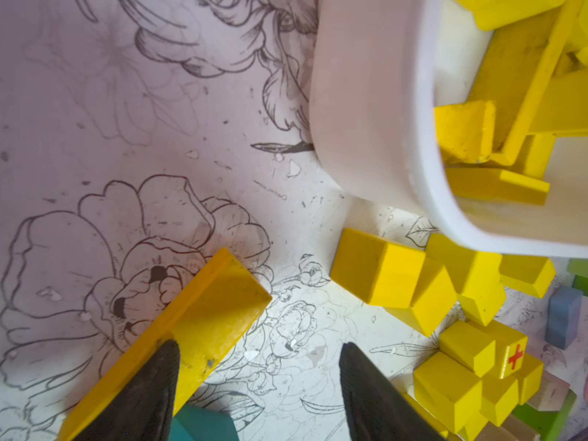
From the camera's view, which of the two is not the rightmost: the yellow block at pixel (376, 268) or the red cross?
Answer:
The yellow block.
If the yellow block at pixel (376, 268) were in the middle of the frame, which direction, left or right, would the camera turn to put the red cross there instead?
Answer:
Right.
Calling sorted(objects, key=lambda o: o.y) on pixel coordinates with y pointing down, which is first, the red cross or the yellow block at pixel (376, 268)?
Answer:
The yellow block.
